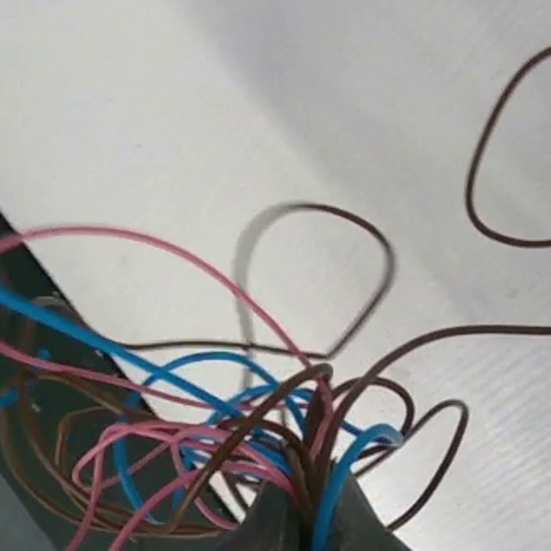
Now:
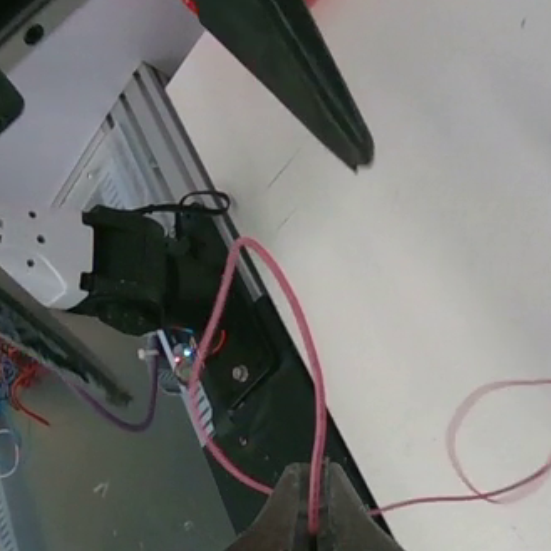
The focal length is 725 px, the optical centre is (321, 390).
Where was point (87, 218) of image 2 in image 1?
out of view
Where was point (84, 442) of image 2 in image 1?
out of view
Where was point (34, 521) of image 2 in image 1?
out of view
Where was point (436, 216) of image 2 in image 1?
out of view
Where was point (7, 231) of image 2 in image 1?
out of view
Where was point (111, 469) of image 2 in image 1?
out of view
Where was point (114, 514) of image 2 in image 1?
out of view
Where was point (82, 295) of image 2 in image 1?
out of view
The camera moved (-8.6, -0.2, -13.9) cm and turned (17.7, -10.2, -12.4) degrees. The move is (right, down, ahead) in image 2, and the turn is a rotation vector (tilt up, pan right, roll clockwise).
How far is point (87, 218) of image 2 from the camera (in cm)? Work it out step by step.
Match in image 1: out of view, so can't triangulate
Estimated depth ≈ 54.7 cm
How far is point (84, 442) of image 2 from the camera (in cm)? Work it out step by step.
Match in image 1: out of view, so can't triangulate
Estimated depth ≈ 77.5 cm
